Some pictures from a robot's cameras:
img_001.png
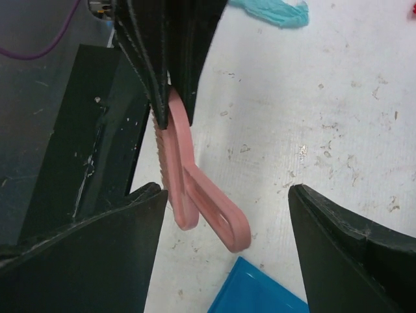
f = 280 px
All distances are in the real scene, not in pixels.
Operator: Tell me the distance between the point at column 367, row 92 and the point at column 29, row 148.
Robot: 49.9 cm.
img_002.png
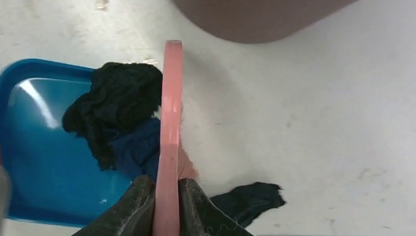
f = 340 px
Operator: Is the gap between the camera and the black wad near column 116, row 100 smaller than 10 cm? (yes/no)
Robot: No.
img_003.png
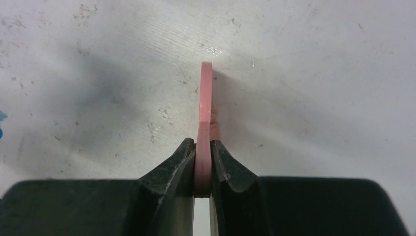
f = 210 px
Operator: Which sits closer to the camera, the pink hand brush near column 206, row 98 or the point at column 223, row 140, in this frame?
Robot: The pink hand brush near column 206, row 98.
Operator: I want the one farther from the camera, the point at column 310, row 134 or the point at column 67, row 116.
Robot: The point at column 67, row 116.
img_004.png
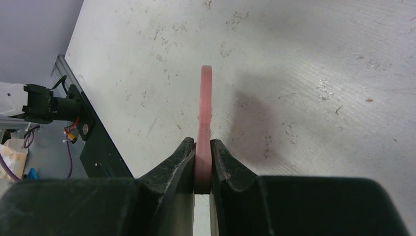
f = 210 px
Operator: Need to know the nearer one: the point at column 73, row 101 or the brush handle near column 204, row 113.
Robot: The brush handle near column 204, row 113.
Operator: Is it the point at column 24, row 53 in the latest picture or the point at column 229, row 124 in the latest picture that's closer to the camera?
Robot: The point at column 229, row 124 in the latest picture.
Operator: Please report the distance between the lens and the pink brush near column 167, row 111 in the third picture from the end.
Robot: 13.7 cm.
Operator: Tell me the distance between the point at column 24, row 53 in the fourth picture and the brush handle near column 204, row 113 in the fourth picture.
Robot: 81.7 cm.
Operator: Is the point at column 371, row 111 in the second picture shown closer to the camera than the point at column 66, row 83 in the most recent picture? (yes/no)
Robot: Yes.
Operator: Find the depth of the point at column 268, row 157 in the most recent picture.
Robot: 26.8 cm.
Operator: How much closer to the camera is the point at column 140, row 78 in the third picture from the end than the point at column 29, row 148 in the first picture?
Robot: 19.4 cm.
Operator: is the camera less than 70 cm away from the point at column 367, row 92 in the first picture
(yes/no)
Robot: Yes.
